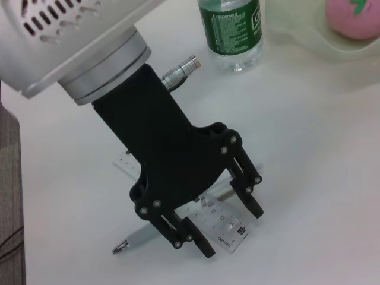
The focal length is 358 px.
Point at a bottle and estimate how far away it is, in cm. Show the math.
Location: (231, 30)
Endpoints: (205, 36), (262, 33)
Span in pixels = √((262 − 205)² + (36 − 33)²) = 57 px
Physical span ≈ 5.8 cm
Depth = focal length × physical span ÷ span in pixels = 358 × 5.8 ÷ 57 = 36.4 cm
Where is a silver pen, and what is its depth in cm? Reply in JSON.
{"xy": [140, 238], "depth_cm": 30.8}
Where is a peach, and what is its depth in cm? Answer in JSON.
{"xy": [355, 18], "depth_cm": 35.5}
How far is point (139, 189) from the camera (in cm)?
23.2
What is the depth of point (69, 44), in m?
0.161
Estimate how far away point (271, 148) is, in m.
0.337
